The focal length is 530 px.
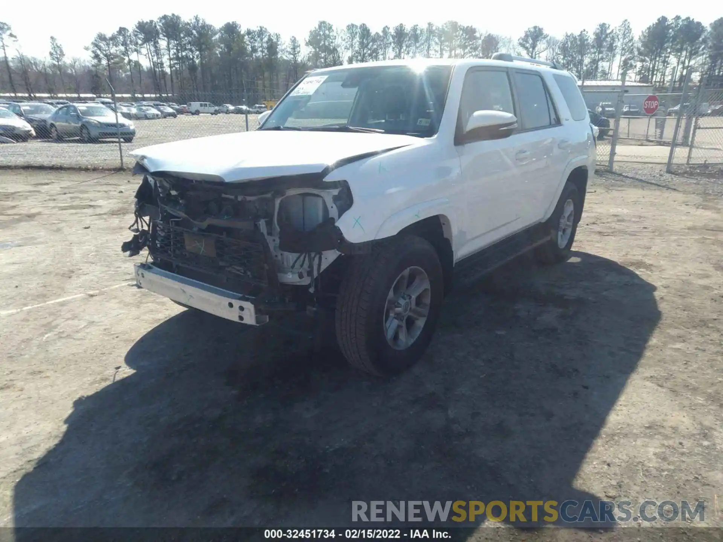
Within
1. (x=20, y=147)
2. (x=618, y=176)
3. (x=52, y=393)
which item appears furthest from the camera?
(x=20, y=147)

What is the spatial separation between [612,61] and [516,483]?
87619 mm

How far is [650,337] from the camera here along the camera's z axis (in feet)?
13.7

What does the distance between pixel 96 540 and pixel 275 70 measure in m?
70.8

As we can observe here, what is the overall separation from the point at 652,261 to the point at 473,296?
8.07 ft

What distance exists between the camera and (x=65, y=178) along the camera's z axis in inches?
497

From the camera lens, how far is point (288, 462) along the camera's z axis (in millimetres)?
2789

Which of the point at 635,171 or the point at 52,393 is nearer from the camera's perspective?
the point at 52,393

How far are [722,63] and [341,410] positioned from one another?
58.6 m

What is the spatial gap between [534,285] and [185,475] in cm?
388

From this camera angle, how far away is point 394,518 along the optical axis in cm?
245

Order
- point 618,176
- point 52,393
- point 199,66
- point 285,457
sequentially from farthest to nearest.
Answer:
point 199,66 → point 618,176 → point 52,393 → point 285,457

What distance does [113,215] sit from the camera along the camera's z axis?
27.9ft

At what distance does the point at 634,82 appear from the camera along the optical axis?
61875 millimetres

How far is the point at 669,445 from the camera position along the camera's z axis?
9.53ft

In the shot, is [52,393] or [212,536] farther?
[52,393]

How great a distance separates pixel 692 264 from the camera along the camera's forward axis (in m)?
5.97

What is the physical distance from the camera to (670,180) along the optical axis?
11914mm

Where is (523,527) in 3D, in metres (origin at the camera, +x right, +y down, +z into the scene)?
(0.72, 1.14, 2.38)

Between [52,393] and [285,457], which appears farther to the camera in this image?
[52,393]

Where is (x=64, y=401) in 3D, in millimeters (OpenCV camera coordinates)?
(-1871, 826, 3371)

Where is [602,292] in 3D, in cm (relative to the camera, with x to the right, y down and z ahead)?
(233, 21, 518)

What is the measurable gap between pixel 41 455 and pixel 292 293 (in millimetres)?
1593
